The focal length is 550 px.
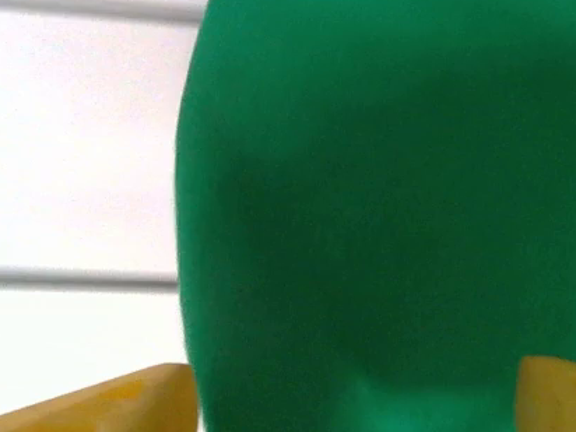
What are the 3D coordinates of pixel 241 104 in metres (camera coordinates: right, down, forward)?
(-0.010, -0.024, 0.120)

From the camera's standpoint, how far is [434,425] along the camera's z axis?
124mm

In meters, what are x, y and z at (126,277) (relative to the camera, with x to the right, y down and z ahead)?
(-0.057, 0.022, 0.203)

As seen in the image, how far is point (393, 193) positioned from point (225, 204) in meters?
0.035

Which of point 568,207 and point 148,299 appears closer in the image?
point 568,207

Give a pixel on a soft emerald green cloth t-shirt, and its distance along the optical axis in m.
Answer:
(483, 55), 0.119 m

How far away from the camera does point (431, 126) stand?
0.393ft

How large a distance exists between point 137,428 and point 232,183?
0.054 meters

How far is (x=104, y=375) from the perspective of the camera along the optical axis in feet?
0.660

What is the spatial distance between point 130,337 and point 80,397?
0.409 ft

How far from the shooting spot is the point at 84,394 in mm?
83

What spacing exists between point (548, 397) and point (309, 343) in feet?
0.165

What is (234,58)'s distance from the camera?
121 mm

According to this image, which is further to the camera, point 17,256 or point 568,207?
point 17,256

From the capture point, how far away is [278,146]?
0.117 meters

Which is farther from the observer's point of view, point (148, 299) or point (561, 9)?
point (148, 299)

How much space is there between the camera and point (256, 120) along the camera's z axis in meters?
0.119

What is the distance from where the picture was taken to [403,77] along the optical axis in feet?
0.390
